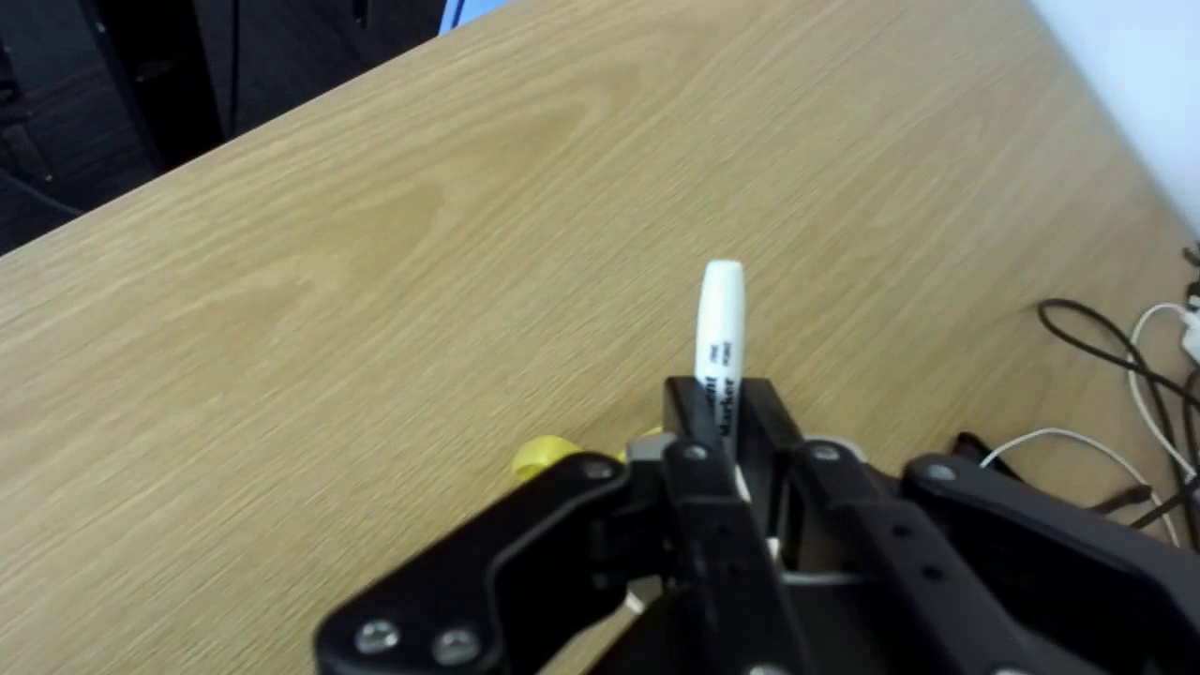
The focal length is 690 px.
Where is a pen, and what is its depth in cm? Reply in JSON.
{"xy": [722, 318], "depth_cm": 16.2}
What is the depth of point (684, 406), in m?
0.151
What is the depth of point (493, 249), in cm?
44.0
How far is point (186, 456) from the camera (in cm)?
35.1
